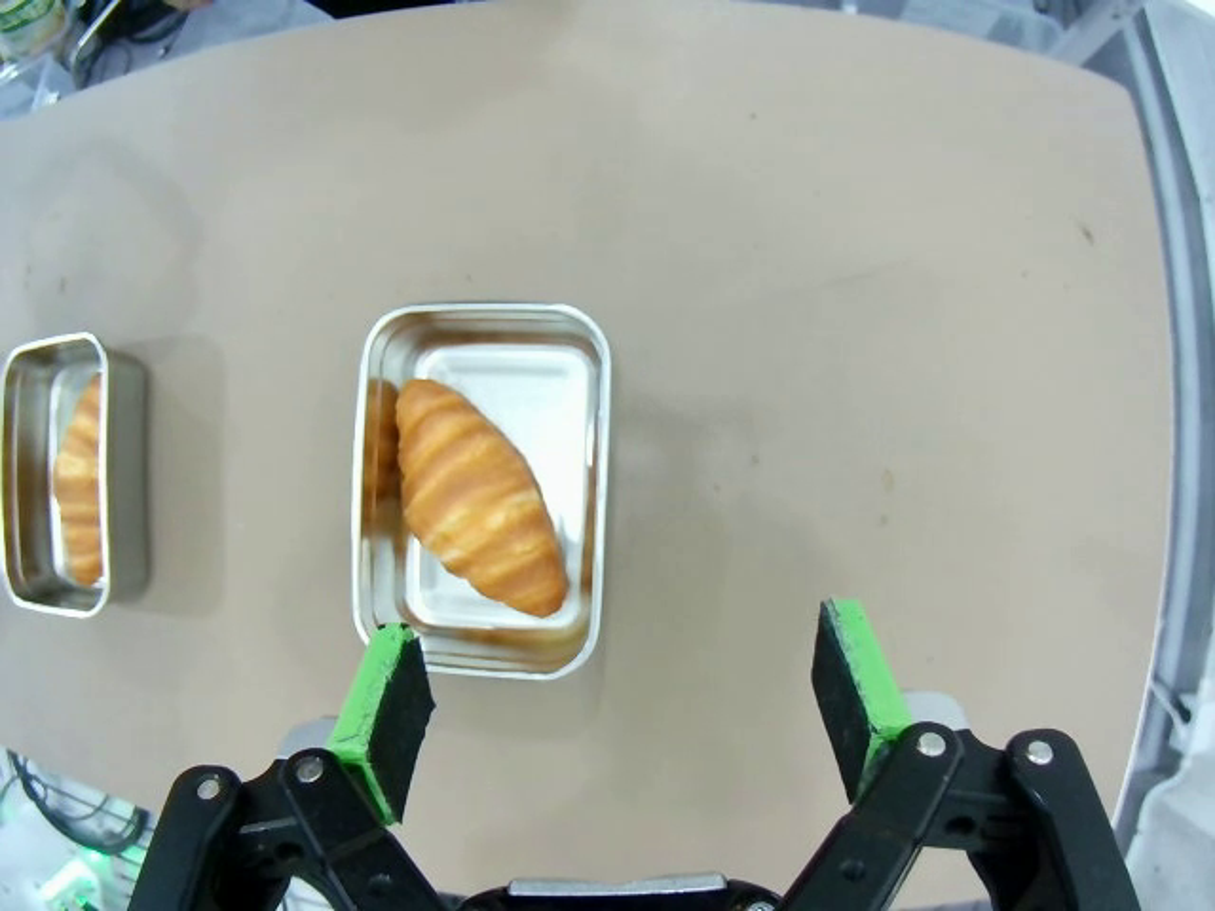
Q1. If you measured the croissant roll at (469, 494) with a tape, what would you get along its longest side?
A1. 129 mm

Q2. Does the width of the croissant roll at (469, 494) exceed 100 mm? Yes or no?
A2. No

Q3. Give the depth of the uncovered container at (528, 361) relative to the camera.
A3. 384 mm

